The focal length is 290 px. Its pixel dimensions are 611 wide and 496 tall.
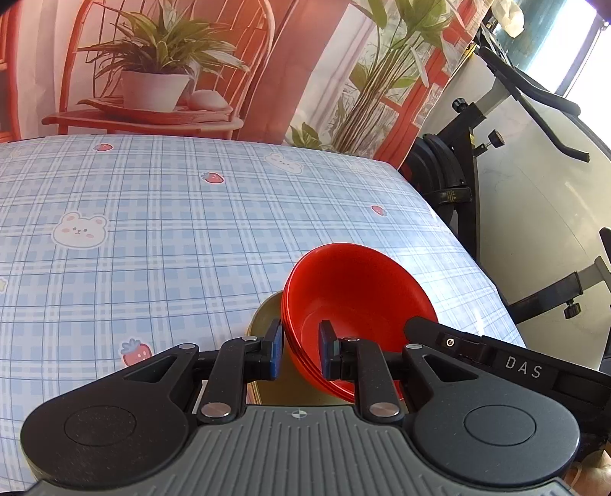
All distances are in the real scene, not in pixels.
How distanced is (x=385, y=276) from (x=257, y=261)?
0.140 metres

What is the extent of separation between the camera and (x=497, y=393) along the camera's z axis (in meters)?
0.056

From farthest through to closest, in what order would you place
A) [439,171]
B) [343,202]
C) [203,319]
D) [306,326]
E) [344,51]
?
1. [439,171]
2. [344,51]
3. [343,202]
4. [203,319]
5. [306,326]

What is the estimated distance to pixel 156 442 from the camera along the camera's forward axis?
0.044m

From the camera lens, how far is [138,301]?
21.6 cm

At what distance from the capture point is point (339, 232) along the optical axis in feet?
1.243

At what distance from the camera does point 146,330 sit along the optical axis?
204 millimetres

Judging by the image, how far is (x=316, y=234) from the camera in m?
0.360

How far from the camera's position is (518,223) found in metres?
0.811

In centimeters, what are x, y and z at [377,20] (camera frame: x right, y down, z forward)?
(16.9, -51.9, 44.2)

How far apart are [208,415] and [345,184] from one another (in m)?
0.461

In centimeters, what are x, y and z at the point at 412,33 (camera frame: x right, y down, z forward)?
(26.9, -53.3, 47.9)

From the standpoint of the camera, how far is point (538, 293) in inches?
21.54

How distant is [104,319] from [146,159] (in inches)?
9.46

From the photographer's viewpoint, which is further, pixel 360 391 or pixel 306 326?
pixel 306 326

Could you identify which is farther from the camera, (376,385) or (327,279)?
(327,279)

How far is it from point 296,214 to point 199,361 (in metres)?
0.299

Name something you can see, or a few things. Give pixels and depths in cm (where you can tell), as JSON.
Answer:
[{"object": "blue checked cloth", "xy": [152, 229], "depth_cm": 26.9}, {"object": "black exercise bike", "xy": [477, 152], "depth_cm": 69.2}, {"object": "gold-olive plate", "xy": [267, 316]}, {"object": "printed backdrop", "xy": [160, 76], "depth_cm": 41.6}]
